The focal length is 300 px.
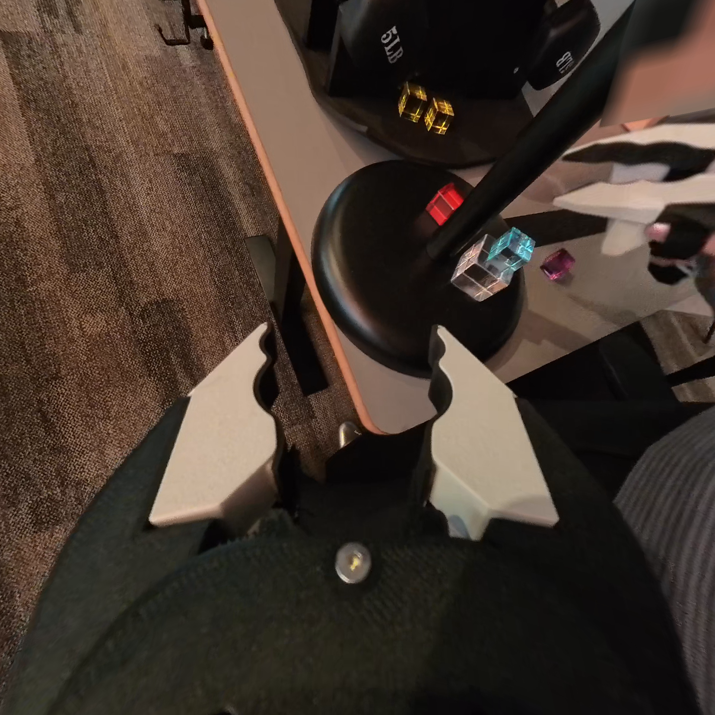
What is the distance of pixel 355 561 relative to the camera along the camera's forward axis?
52 mm

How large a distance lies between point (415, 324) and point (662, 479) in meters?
0.189

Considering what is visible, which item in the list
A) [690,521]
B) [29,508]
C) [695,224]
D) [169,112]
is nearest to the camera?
[690,521]

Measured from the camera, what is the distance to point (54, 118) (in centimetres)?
93.1

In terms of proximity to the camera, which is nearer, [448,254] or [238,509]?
[238,509]

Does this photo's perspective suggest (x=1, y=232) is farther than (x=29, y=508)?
Yes

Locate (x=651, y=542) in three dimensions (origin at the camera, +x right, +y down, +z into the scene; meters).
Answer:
(0.153, 0.097, 0.156)

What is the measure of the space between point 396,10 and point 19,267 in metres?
1.099

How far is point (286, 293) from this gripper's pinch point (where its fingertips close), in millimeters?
643

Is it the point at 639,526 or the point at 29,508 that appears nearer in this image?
the point at 639,526

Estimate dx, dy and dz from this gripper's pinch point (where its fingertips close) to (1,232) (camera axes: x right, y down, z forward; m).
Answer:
(-0.969, -0.324, 0.665)

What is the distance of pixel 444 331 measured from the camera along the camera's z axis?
0.415ft

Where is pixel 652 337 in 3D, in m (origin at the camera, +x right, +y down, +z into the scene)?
(1.537, -0.106, 1.564)

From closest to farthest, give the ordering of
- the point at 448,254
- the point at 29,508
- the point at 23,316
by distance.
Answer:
the point at 448,254 → the point at 29,508 → the point at 23,316

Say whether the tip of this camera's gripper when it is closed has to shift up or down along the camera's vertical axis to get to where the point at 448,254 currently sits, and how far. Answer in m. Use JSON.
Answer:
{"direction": "up", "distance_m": 0.084}

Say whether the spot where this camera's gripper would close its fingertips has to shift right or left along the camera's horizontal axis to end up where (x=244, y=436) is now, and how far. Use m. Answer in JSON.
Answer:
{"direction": "left", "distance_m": 0.030}

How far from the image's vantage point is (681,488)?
158 mm

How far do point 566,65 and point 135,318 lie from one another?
41.40 inches

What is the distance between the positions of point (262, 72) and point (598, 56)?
0.341 m

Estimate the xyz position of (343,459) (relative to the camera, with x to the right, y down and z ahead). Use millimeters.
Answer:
(-37, 269, 790)

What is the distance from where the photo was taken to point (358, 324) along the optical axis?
27.1cm

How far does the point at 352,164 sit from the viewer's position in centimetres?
34.2

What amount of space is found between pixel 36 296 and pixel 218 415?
110.9 centimetres

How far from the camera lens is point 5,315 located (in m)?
0.775

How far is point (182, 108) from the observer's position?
1.068m

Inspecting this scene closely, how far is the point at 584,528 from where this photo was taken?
0.059 meters

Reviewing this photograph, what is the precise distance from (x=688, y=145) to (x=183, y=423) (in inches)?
13.71
